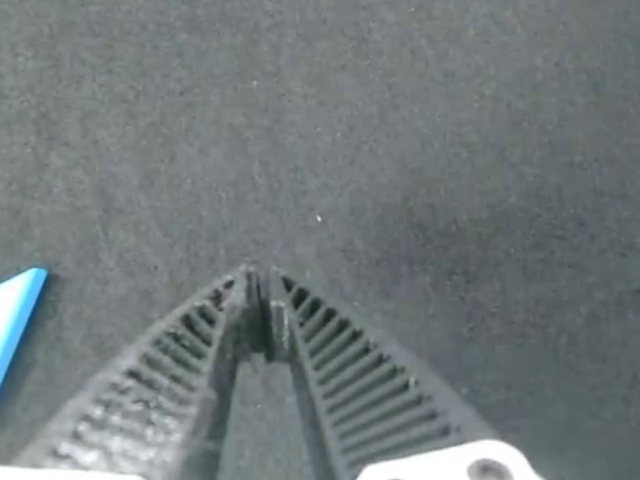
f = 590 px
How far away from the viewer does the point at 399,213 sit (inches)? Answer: 7.1 in from the camera.
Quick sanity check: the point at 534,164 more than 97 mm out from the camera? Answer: yes
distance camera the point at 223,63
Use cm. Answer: It's roughly 19.1 cm from the lens.
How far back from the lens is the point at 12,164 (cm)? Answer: Roughly 19.0 cm from the viewpoint.
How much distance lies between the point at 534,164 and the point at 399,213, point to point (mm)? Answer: ~43 mm
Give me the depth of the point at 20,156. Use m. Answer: It's roughly 0.190 m from the lens.
